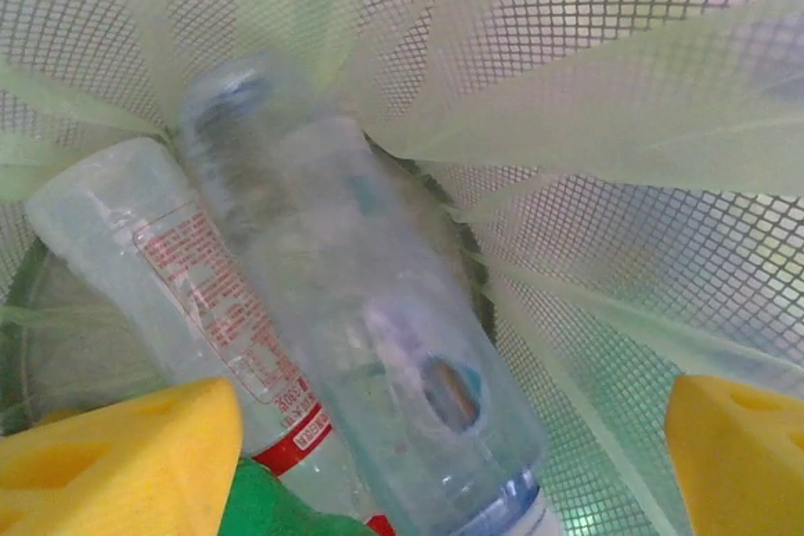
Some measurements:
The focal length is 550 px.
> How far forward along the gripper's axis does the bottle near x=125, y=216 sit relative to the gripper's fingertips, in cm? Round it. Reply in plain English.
Ignoring sideways offset, the bottle near x=125, y=216 is ahead of the fingertips along the gripper's pointing direction by 11 centimetres.
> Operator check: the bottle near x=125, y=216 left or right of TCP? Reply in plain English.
To line up with the bottle near x=125, y=216, the gripper must shift left.
